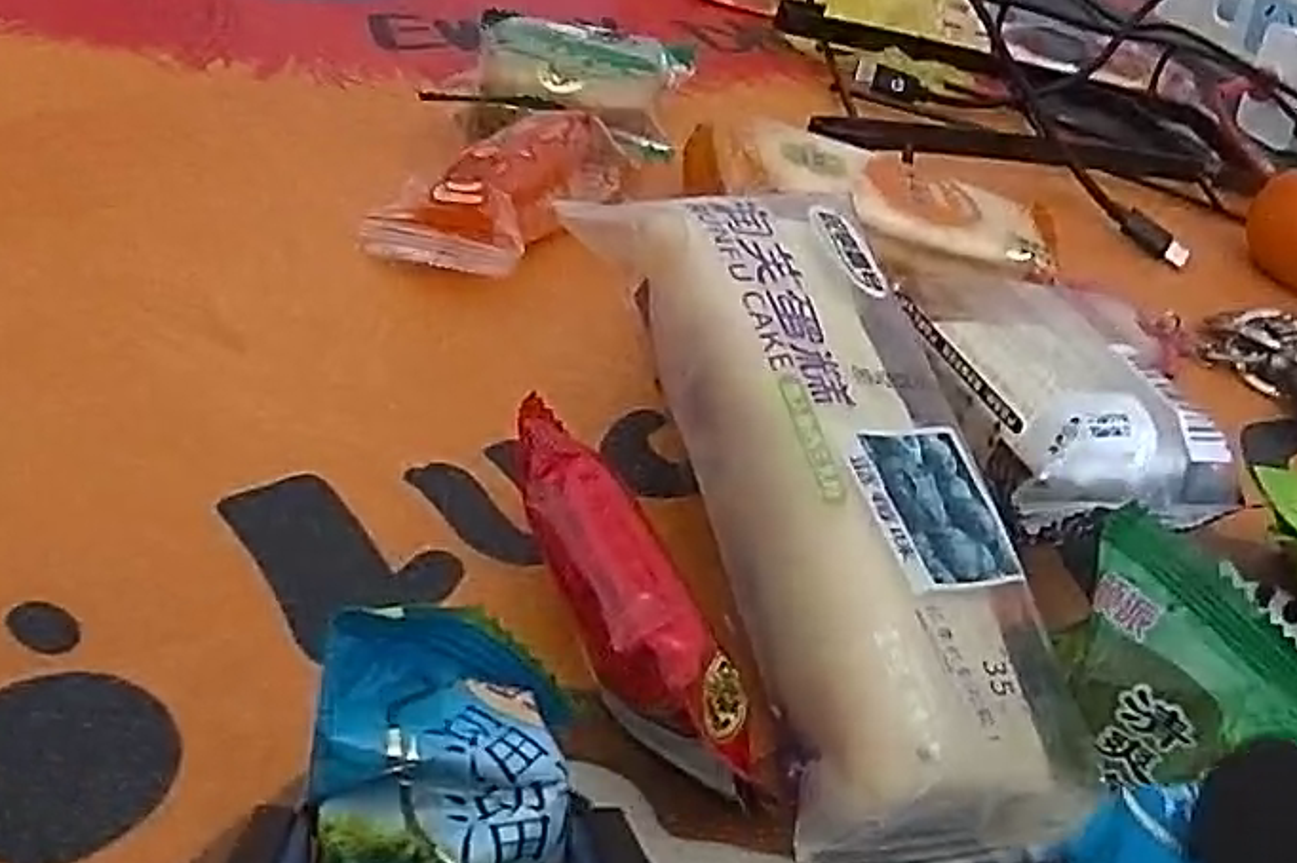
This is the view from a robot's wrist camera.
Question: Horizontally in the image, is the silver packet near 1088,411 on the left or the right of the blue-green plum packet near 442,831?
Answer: right

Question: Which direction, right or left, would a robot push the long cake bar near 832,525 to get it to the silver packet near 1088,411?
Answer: right

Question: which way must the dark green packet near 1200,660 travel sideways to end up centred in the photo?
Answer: left

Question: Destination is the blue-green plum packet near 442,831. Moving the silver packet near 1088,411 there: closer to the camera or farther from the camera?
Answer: closer

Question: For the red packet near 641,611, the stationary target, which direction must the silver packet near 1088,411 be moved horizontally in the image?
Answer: left

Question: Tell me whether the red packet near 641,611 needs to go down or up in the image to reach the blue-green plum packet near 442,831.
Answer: down

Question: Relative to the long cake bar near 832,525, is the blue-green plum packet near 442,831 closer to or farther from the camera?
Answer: closer

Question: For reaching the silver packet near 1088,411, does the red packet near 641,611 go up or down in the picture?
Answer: up

